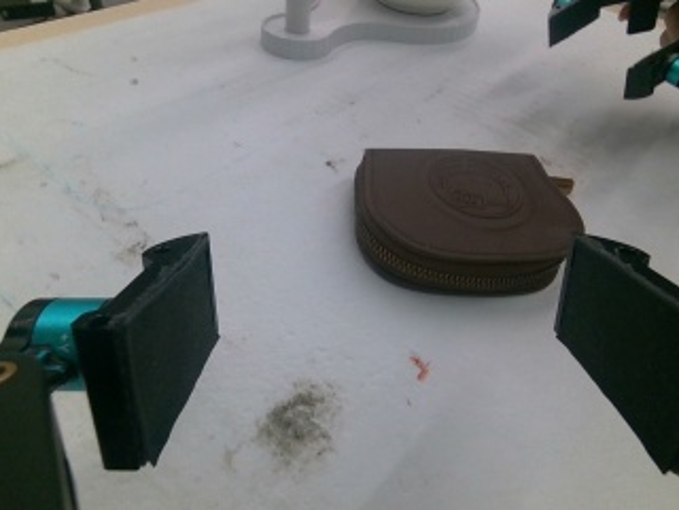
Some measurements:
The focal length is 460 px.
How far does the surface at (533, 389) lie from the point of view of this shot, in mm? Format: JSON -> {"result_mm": 181}
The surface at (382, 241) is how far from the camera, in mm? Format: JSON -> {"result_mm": 204}
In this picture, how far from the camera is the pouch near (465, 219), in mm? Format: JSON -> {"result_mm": 208}
